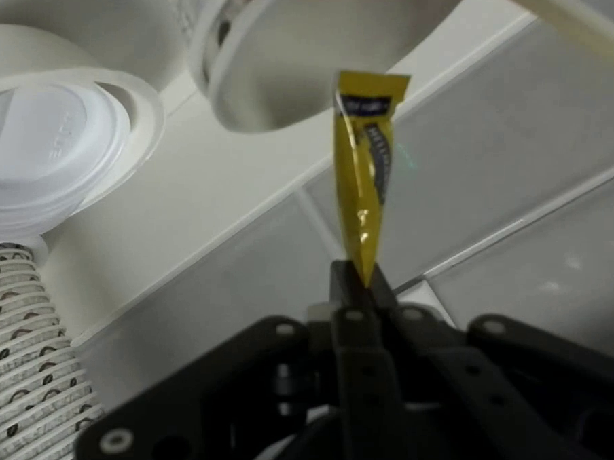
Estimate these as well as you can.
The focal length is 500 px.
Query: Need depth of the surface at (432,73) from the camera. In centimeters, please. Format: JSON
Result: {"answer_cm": 32.2}
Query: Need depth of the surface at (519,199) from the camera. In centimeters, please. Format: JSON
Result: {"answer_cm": 32.3}
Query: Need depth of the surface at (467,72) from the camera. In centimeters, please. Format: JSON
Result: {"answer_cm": 31.9}
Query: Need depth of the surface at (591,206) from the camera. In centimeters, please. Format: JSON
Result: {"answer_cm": 31.3}
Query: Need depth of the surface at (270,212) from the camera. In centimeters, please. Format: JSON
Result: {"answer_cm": 37.5}
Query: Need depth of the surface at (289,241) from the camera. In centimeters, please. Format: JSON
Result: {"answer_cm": 37.3}
